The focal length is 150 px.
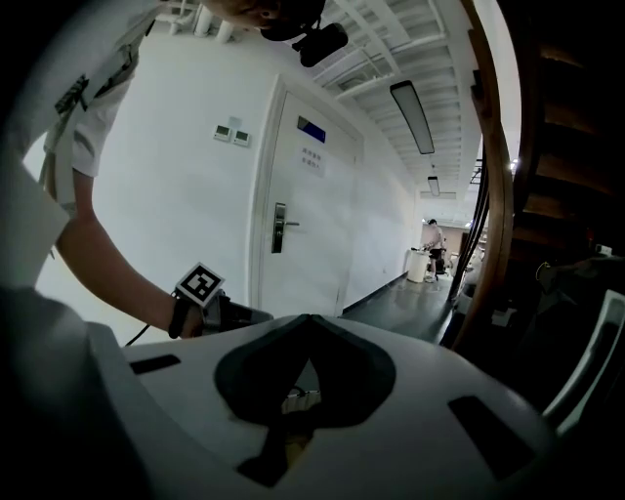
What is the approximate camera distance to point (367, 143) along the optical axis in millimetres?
1530

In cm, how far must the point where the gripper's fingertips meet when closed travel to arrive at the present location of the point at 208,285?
21.7

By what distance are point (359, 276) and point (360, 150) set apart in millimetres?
1513

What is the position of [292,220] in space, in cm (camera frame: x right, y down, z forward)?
(-14.7, -17.1, 103.1)

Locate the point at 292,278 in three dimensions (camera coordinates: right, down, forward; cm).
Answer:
(-16.0, 26.8, 111.4)

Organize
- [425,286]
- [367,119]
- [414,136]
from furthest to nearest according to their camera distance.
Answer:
[425,286]
[367,119]
[414,136]

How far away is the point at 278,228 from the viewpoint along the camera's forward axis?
971 mm

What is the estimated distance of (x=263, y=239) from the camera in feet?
2.968

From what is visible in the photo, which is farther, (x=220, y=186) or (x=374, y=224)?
(x=374, y=224)

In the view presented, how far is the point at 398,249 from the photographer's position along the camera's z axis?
279.1 centimetres

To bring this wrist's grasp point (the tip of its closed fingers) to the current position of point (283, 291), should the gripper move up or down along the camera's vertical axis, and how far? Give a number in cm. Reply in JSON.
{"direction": "down", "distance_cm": 30.7}

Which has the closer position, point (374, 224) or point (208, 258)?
point (208, 258)

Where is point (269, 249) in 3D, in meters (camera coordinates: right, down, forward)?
(-0.291, 0.035, 0.947)

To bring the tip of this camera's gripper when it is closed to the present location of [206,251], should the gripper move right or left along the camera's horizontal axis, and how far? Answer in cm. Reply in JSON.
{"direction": "left", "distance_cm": 56.7}

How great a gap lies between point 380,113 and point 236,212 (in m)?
2.064

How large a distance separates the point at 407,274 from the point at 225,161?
14.375 ft

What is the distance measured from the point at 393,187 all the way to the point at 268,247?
2259 mm

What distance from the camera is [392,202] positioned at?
2.203 metres

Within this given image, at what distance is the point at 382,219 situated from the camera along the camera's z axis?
2014 mm

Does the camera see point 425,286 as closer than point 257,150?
No

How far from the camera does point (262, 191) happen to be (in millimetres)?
841

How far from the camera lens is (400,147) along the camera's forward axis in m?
2.035

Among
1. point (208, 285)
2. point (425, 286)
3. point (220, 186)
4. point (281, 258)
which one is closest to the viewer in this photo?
point (208, 285)

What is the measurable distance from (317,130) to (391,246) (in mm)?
2172

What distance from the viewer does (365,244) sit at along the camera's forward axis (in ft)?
5.839

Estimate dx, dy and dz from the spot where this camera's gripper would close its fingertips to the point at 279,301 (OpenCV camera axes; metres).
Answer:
(-0.247, 0.382, 0.957)

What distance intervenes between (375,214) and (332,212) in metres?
0.872
